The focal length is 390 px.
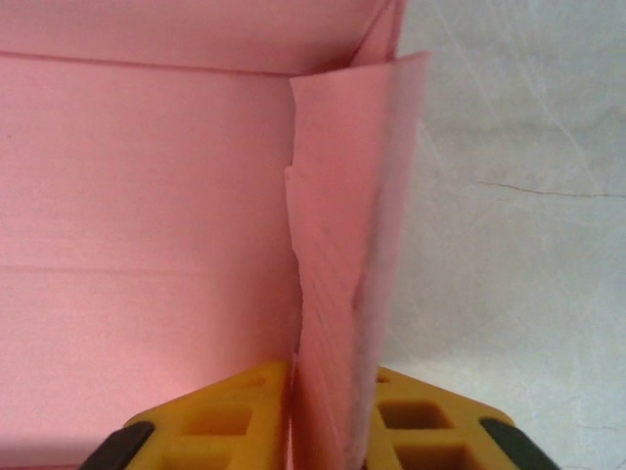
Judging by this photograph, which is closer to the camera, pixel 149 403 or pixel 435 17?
pixel 435 17

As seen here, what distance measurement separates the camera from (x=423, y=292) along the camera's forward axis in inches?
3.67

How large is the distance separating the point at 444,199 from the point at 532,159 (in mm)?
21

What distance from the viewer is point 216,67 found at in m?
0.07

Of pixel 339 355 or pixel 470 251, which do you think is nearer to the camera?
pixel 339 355

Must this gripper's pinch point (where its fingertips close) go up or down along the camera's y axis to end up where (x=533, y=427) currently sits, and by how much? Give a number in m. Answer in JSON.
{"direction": "down", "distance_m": 0.021}

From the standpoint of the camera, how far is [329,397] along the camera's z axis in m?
0.06

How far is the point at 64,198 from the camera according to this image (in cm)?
7.9

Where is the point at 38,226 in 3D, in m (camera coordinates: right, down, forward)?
(-0.058, -0.002, 0.081)

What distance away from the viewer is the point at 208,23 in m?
0.07

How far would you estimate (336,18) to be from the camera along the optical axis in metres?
0.07

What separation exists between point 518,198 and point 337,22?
0.06 m

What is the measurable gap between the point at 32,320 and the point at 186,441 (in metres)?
0.06

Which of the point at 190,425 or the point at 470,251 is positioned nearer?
the point at 190,425

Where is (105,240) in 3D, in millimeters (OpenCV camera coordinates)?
(-44, 1, 83)

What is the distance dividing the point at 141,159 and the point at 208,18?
0.098ft

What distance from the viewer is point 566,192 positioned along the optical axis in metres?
0.09

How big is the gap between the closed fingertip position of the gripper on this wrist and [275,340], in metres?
0.01

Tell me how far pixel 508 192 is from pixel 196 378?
0.09 metres

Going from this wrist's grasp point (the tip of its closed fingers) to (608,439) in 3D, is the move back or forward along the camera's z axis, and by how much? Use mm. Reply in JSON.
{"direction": "forward", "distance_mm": 23}

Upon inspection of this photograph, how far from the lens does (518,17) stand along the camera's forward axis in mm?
73

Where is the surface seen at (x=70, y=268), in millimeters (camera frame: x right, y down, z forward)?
(-53, 7, 85)

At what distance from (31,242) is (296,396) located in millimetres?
67

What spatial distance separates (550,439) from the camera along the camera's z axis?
11.4cm

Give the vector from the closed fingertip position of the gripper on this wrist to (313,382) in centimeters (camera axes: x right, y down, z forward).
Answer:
(-0.1, -0.7, -2.0)
